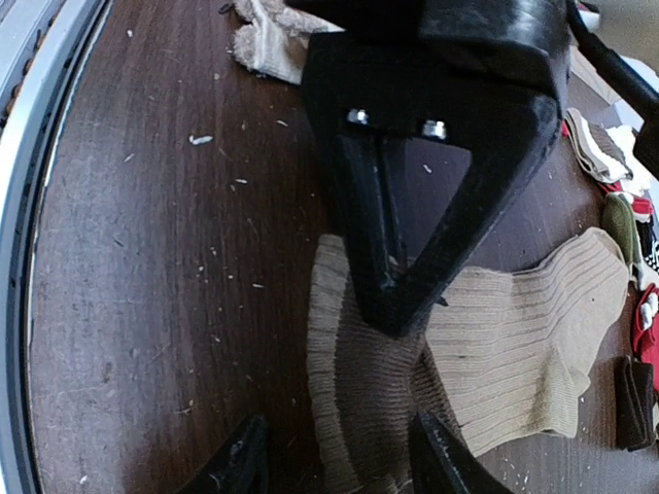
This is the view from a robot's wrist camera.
Q1. how far from the ribbed light-tan fabric sock seen at [513, 342] are the gripper tips right now
A1. Something like 9.8 cm.

